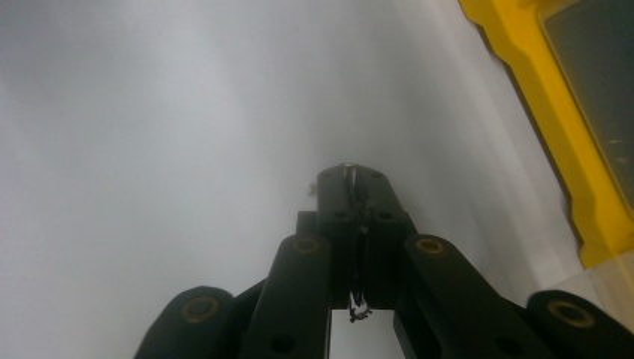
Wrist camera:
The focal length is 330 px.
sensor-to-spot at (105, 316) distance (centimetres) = 17
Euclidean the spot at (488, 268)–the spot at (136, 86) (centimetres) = 21
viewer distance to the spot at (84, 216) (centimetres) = 17
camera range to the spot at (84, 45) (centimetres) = 17
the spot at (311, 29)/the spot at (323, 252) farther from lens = spot at (311, 29)
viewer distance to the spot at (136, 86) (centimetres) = 17
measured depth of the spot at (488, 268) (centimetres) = 18
